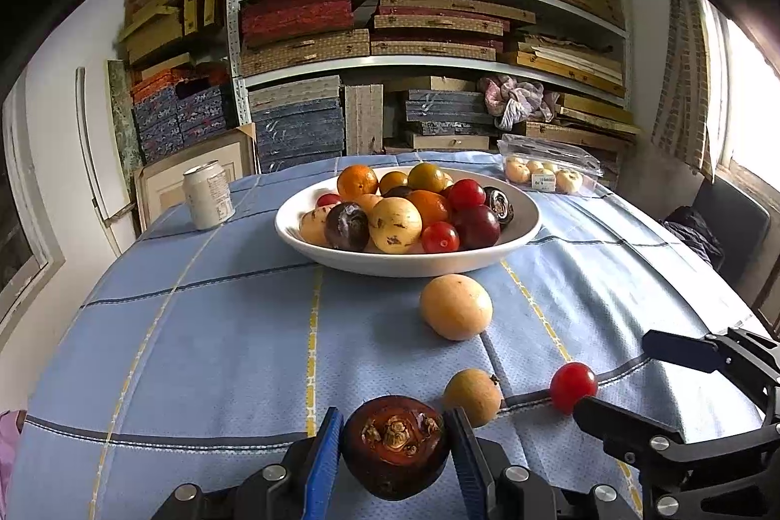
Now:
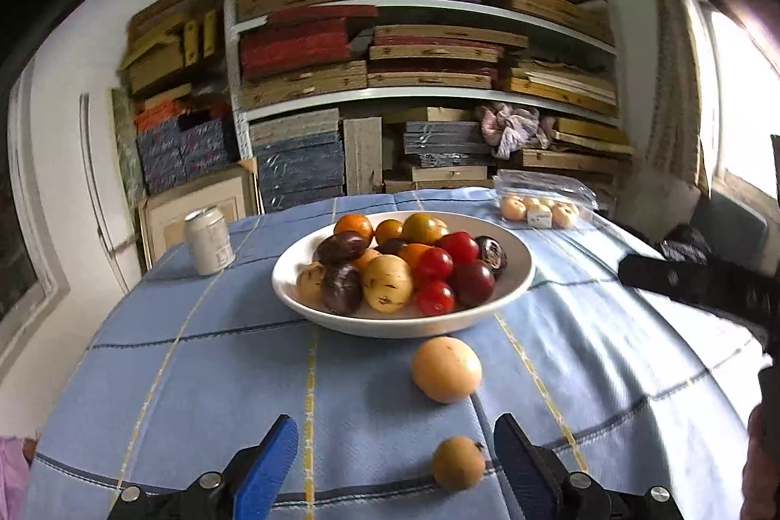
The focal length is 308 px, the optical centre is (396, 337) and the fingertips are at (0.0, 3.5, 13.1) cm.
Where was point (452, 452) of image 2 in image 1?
[467, 384]
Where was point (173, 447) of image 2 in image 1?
[167, 394]
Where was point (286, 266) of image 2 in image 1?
[288, 213]
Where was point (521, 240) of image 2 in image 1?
[527, 195]
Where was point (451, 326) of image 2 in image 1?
[460, 265]
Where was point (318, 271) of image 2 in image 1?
[322, 210]
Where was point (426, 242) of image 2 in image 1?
[432, 190]
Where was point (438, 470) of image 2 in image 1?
[451, 405]
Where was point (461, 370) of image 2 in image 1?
[472, 305]
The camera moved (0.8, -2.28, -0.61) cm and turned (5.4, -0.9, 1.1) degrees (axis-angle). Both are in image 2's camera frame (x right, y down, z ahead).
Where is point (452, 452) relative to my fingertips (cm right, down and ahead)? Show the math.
In image 1: (467, 384)
Lens distortion: too large to triangulate
Estimated depth ≈ 14.3 cm
Right of the camera ≈ 2.8 cm
Down from the camera ≈ 5.7 cm
From the fingertips = (right, down, depth) − fingertips = (2.8, 5.7, 14.3) − (0.0, 3.5, 13.1) = (2.8, 2.2, 1.2) cm
Between the fingers? no
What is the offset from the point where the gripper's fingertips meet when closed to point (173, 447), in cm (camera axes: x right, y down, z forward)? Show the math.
In image 1: (167, 394)
Lens distortion: too large to triangulate
Estimated depth ≈ 16.7 cm
Right of the camera ≈ -16.0 cm
Down from the camera ≈ 7.9 cm
From the fingertips = (right, down, depth) − fingertips = (-16.0, 7.9, 16.7) − (0.0, 3.5, 13.1) = (-16.0, 4.4, 3.6) cm
Between the fingers? no
